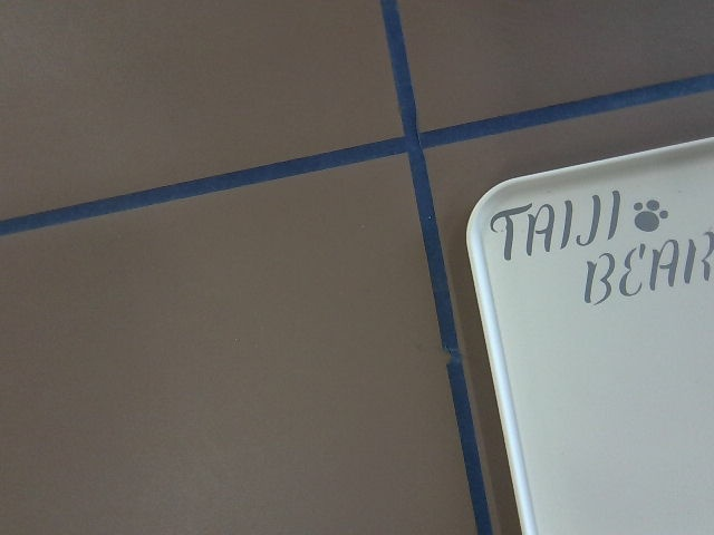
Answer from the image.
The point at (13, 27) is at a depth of 32.9 centimetres.
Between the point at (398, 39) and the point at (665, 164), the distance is 17.5 centimetres.
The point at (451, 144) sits 31.8 centimetres from the camera.
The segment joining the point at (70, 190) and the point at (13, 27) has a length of 10.9 centimetres.
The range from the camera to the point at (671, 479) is 32.3 centimetres.
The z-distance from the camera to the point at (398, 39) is 31.4 centimetres.
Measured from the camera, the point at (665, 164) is 30.6 centimetres away.
